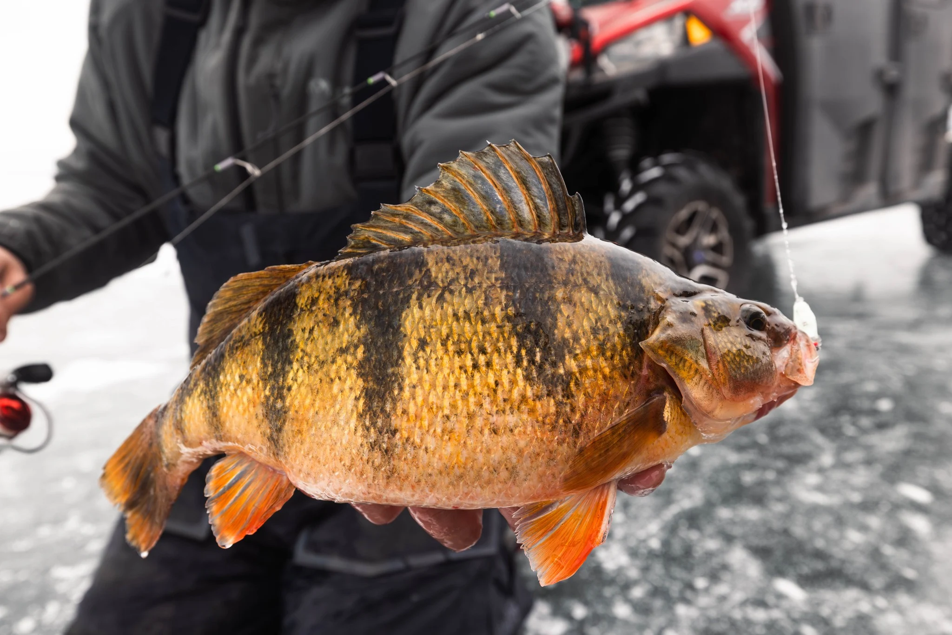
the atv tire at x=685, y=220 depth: 14 feet
